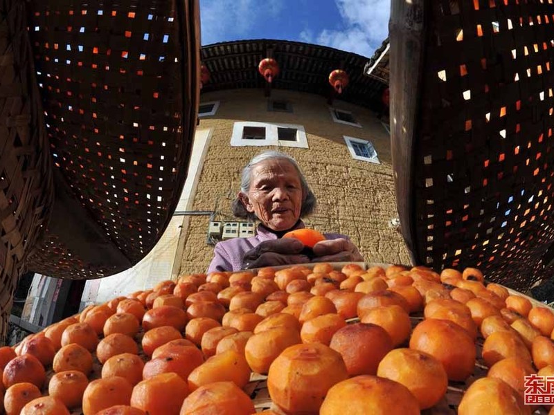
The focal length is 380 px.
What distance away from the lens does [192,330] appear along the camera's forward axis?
702mm

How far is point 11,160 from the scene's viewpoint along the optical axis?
949 millimetres

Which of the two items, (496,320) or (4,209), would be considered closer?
(496,320)

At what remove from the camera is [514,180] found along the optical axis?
1.01 m

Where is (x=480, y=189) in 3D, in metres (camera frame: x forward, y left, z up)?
(1.00, -0.55, 0.05)

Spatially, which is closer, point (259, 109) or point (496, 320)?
point (496, 320)

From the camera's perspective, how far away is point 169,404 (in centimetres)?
46

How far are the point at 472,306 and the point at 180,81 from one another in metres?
0.96

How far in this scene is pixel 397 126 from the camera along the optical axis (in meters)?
0.93

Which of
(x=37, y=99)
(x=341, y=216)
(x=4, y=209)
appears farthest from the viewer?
(x=341, y=216)

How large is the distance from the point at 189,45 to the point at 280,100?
7.77 metres

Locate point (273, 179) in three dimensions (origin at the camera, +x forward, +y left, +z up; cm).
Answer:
(202, 2, 15)

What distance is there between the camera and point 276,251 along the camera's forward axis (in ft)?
4.35

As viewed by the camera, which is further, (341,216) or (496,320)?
(341,216)

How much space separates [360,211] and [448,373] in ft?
19.6

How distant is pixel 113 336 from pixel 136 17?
0.84 m

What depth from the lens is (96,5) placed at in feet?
3.38

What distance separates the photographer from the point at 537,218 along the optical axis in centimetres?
113

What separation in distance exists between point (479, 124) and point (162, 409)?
0.90 meters

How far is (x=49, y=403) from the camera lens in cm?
48

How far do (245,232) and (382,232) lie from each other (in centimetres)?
227

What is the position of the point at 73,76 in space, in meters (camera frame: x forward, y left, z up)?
(1.11, 0.59, 0.38)

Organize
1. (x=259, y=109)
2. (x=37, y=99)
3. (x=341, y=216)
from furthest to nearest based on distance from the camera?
1. (x=259, y=109)
2. (x=341, y=216)
3. (x=37, y=99)
